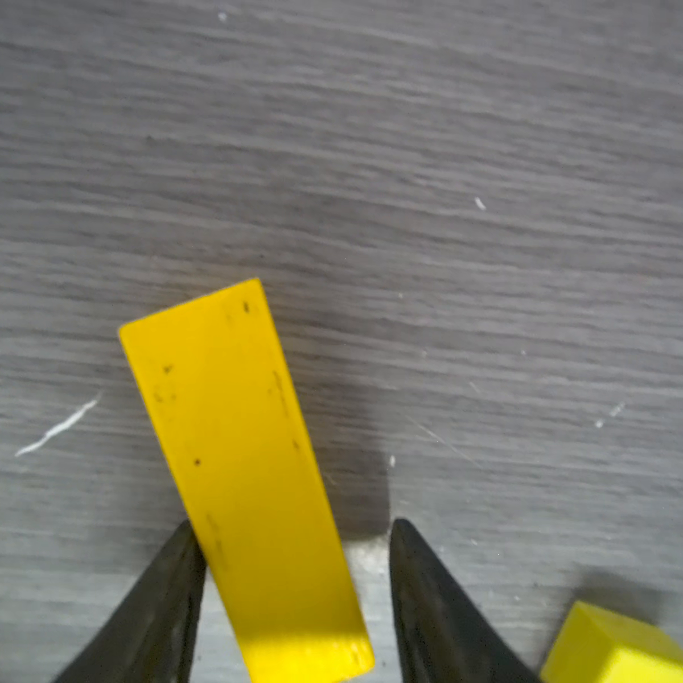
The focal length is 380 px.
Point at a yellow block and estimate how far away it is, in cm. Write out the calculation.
Location: (203, 352)
Endpoints: (188, 514), (319, 473)
Span in pixels = √((319 - 188)² + (514 - 473)²) = 137 px
Actual span ≈ 2.7 cm
Depth = focal length · actual span / span in pixels = 380 · 2.7 / 137 = 7.5 cm
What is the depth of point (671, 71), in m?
0.086
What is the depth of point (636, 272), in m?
0.092
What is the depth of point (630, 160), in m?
0.089
